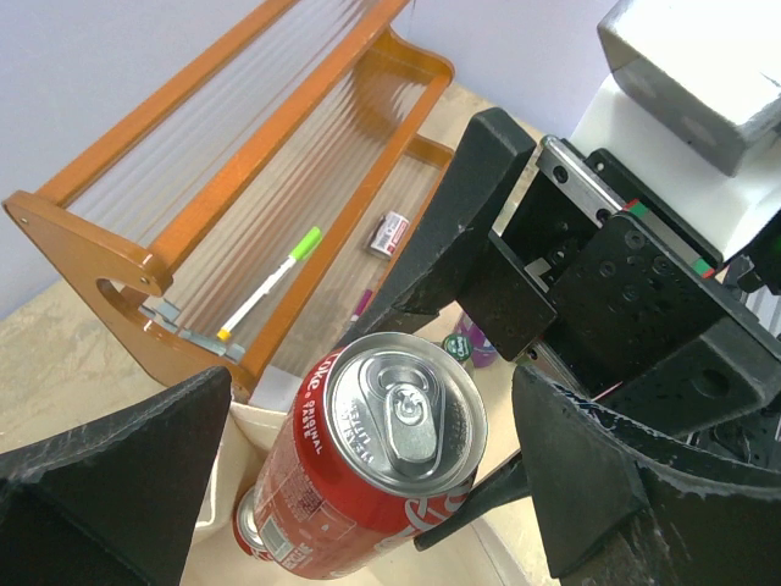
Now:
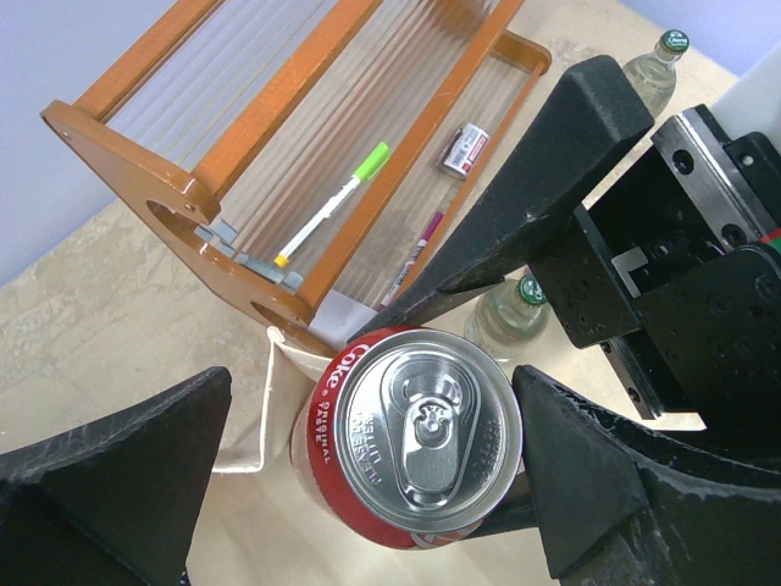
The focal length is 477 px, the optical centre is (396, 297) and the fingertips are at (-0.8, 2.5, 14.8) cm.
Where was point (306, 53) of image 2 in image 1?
[249, 151]
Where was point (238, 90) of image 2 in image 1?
[188, 182]
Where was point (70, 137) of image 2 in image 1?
[28, 223]
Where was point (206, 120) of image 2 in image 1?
[159, 206]
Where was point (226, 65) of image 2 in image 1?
[176, 162]
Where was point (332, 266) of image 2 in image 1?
[272, 337]
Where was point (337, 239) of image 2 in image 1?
[276, 313]
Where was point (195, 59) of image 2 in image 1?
[148, 157]
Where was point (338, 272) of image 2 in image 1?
[278, 344]
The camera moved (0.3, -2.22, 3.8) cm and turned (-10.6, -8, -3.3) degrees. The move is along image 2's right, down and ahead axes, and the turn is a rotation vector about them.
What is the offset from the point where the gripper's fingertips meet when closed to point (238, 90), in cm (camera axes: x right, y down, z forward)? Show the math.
Same point in image 1: (188, 182)
Lens distortion: small
Without the rotation = (188, 182) rotated by (10.6, 8, 3.3) degrees = (262, 81)
Disparity in x = 262 − 238 = 24 px
Pixels from centre = 262 − 396 = -134 px
Depth = (focal length × move right − pixels from centre × move ahead) / disparity = (477 × 0.3 − (-134) × 3.8) / 24 = (143.1 − (-509.2)) / 24 = 652.3 / 24 = 27.2 cm
Right of the camera = (x − centre x) × depth / focal length = (238 − 396) × 27.2 / 477 = -9.0 cm
Down from the camera = (y − centre y) × depth / focal length = (90 − 297) × 27.2 / 477 = -11.8 cm
From the fingertips = (right, down, depth) − fingertips = (-9.0, -11.8, 27.2) − (-0.8, 2.5, 14.8) = (-8.2, -14.3, 12.4) cm
Between the fingers? no
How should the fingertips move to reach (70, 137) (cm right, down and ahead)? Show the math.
Same point in image 1: (28, 223)
Lens distortion: small
Without the rotation = (28, 223) rotated by (10.6, 8, 3.3) degrees = (117, 121)
Disparity in x = 117 − 70 = 47 px
Pixels from centre = 117 − 396 = -279 px
Depth = (focal length × move right − pixels from centre × move ahead) / disparity = (477 × 0.3 − (-279) × 3.8) / 47 = (143.1 − (-1060.2)) / 47 = 1203.3 / 47 = 25.6 cm
Right of the camera ≈ -17.9 cm
Down from the camera ≈ -8.7 cm
From the fingertips = (right, down, depth) − fingertips = (-17.9, -8.7, 25.6) − (-0.8, 2.5, 14.8) = (-17.1, -11.2, 10.8) cm
Between the fingers? no
